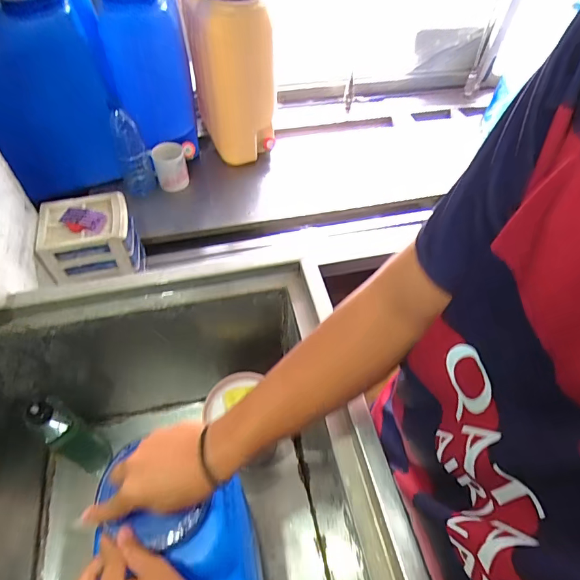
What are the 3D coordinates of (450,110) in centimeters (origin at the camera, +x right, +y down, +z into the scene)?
(53.9, -60.2, 136.9)

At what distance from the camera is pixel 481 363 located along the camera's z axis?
0.967 feet

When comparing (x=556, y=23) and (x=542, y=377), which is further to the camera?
(x=556, y=23)

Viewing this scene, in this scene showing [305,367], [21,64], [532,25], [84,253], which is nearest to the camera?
[305,367]

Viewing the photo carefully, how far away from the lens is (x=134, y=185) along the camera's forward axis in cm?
105.9

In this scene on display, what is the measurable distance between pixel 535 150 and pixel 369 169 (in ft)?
3.694

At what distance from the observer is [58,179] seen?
1044 millimetres

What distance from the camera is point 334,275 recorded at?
100.5 centimetres

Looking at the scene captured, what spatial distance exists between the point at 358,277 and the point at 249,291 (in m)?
0.481

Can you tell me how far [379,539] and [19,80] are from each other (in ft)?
3.576

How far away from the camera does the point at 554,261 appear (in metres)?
0.221

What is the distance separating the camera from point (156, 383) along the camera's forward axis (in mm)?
854

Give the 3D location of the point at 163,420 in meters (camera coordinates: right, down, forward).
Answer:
(-0.275, 0.284, 0.892)

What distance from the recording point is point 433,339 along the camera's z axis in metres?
0.341

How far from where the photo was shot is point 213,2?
2.703ft

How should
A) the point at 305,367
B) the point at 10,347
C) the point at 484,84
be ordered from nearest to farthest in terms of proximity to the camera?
the point at 305,367 < the point at 10,347 < the point at 484,84

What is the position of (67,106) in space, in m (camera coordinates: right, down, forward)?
(-0.497, -0.410, 0.912)

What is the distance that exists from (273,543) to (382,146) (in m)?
1.130

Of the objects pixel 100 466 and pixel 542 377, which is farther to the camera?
pixel 100 466

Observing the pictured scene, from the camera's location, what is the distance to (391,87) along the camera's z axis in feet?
4.446

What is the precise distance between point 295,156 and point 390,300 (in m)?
0.904

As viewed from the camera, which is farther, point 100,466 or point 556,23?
point 556,23

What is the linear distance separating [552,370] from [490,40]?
150.2cm
